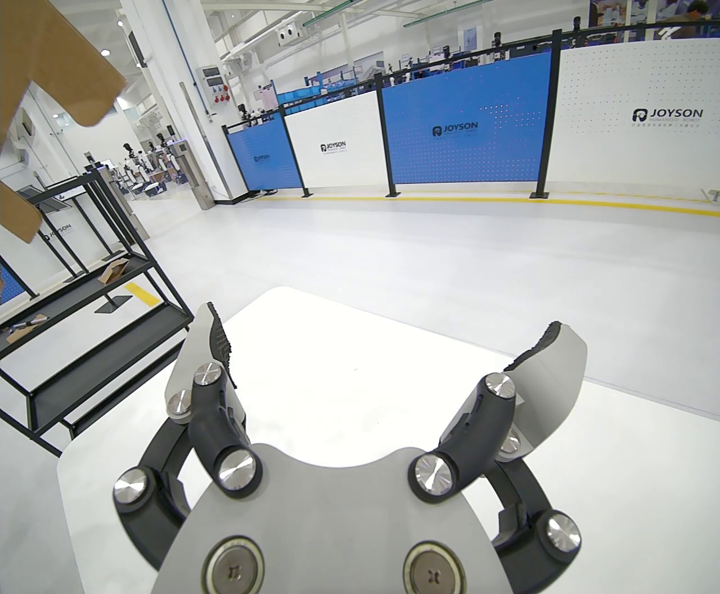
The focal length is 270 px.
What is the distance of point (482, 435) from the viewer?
7.0cm

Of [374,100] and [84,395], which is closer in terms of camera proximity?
[84,395]

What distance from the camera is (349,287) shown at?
178.9 cm

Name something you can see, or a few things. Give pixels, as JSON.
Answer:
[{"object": "black shelf rack", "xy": [85, 314]}]

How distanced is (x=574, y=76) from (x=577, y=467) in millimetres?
2556

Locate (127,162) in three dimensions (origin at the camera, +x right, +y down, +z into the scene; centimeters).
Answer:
(-344.7, -222.7, 429.1)

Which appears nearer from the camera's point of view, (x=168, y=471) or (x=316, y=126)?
(x=168, y=471)

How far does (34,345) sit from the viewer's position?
7.241ft

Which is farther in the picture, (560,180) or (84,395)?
(560,180)

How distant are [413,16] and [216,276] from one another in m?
3.888

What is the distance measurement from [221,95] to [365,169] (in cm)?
233.5

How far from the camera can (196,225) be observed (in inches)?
151.89

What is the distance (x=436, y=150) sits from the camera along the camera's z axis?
246.4cm

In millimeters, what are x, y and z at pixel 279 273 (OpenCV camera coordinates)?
(-498, -186, 2164)

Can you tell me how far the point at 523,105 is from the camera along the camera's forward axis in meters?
1.896

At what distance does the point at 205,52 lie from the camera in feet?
10.525

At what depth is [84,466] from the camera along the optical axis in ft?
1.451

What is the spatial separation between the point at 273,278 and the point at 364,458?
188.5 cm
